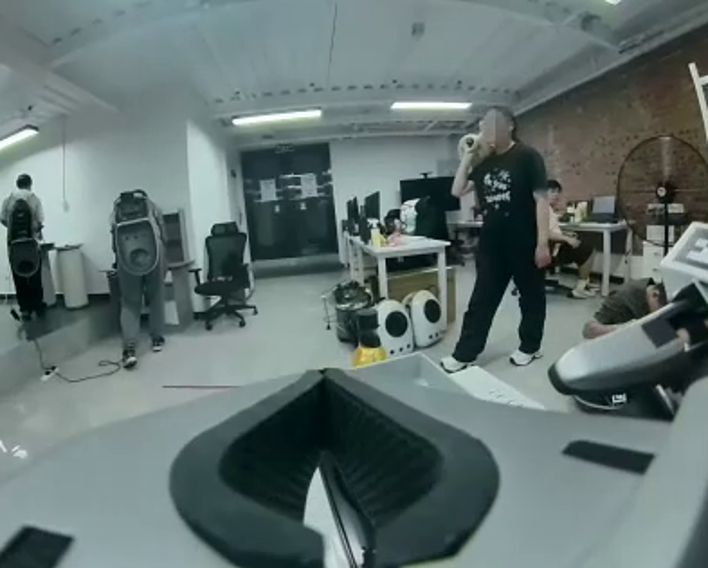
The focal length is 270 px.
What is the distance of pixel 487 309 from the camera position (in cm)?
172.4

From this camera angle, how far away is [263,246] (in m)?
4.659

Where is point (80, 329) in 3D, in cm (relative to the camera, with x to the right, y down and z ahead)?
(-270.2, 58.7, 197.7)

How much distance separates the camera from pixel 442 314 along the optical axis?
2.263 metres

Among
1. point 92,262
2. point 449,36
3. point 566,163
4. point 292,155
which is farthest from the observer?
point 292,155

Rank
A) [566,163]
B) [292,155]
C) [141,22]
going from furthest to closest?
[292,155] > [566,163] > [141,22]

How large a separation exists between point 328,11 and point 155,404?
11.021ft

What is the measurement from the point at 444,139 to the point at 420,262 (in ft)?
11.674

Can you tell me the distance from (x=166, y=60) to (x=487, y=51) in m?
3.696

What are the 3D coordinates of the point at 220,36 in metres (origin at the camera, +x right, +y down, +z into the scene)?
(-1.204, -2.278, 1.701)

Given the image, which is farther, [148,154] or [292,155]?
[292,155]

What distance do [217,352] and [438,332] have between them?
72.04 inches

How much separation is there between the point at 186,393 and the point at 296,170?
4.008m

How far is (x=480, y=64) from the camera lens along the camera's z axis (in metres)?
2.744

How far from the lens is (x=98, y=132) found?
85.90 inches

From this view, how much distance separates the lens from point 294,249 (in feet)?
15.679

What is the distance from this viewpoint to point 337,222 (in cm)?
479.5

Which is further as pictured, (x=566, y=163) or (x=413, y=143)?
(x=413, y=143)

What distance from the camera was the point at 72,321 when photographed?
1947 mm

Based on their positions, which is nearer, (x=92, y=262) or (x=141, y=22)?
(x=141, y=22)

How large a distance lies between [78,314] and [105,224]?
3.704ft

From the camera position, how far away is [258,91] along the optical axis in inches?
116.75

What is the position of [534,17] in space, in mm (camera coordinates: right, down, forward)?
(1709, -2224, 1503)
